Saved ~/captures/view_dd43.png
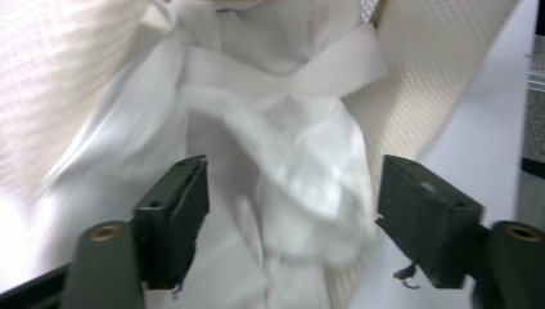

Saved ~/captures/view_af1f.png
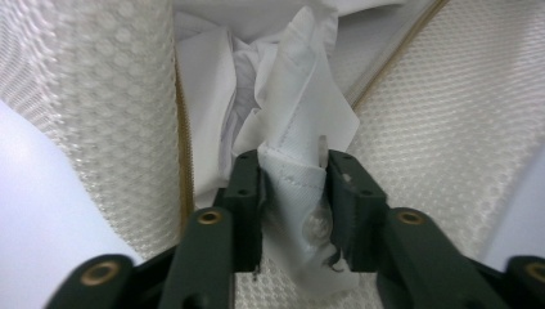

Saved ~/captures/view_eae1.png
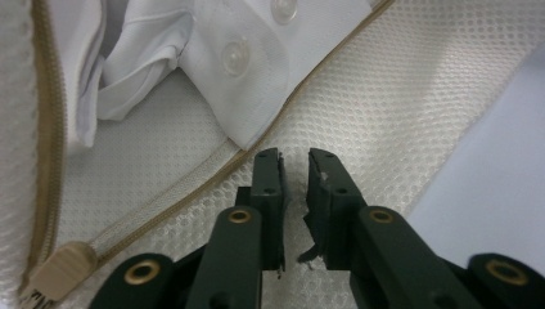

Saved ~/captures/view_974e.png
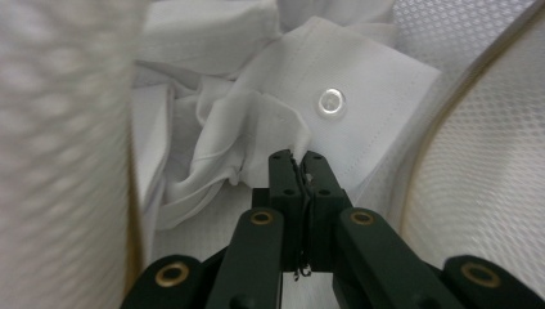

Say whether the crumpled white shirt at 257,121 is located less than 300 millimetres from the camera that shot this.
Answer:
Yes
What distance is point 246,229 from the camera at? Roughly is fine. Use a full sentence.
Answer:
From the viewpoint of this photo, point 246,229 is 65 millimetres away.
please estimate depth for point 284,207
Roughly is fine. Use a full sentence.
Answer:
The z-distance from the camera to point 284,207 is 79 millimetres.
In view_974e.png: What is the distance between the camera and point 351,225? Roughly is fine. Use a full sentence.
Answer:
Looking through the camera, point 351,225 is about 65 millimetres away.
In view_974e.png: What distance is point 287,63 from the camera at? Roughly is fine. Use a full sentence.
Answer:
The range from the camera to point 287,63 is 131 millimetres.
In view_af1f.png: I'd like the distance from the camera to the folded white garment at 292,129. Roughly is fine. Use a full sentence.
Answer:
From the lens, the folded white garment at 292,129 is about 92 millimetres away.
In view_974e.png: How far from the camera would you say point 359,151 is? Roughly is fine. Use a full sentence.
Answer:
The range from the camera to point 359,151 is 123 millimetres.
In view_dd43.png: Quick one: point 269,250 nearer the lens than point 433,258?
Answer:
No
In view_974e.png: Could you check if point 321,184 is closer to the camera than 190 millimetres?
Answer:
Yes
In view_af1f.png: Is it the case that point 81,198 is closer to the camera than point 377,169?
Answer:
No
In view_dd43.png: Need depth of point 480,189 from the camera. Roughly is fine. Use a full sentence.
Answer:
The distance between the lens and point 480,189 is 158 millimetres.
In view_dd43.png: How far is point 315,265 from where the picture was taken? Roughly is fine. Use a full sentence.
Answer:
The distance between the lens and point 315,265 is 120 millimetres.
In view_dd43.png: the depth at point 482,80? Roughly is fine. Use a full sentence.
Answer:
The picture puts point 482,80 at a depth of 192 millimetres.
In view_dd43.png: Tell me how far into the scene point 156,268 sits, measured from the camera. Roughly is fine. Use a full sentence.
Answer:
In camera coordinates, point 156,268 has a depth of 67 millimetres.
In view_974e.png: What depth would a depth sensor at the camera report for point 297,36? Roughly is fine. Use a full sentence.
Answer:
In camera coordinates, point 297,36 has a depth of 129 millimetres.
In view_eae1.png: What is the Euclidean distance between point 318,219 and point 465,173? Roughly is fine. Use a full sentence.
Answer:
Point 318,219 and point 465,173 sit about 84 millimetres from each other.
